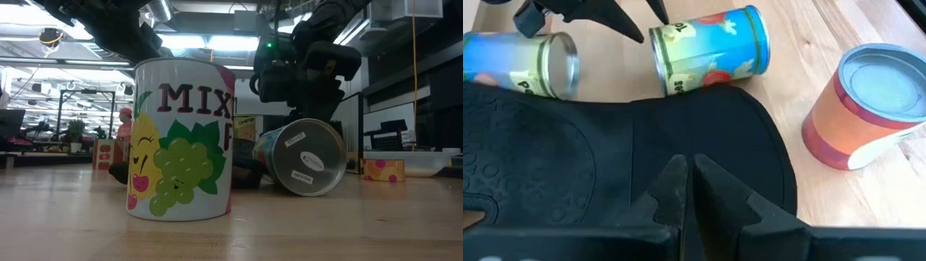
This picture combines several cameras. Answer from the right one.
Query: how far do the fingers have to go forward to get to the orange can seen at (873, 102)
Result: 0.086 metres
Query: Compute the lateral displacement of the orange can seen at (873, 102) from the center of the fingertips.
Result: 0.131 metres right
